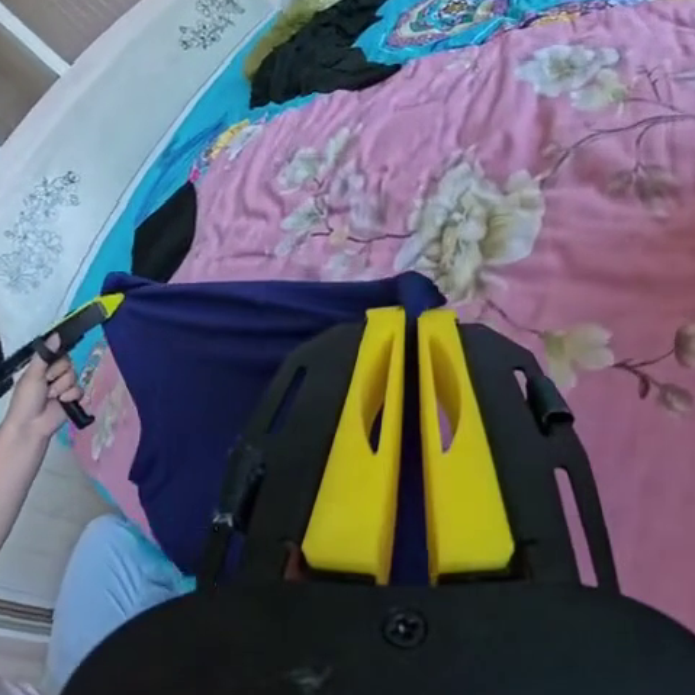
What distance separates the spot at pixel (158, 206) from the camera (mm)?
1051 millimeters
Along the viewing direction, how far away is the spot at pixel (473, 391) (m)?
0.087 meters
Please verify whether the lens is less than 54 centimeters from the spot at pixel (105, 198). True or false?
false
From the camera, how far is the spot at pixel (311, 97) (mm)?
766 millimeters
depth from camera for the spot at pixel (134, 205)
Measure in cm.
116.1 centimeters
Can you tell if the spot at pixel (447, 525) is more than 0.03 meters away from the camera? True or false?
true
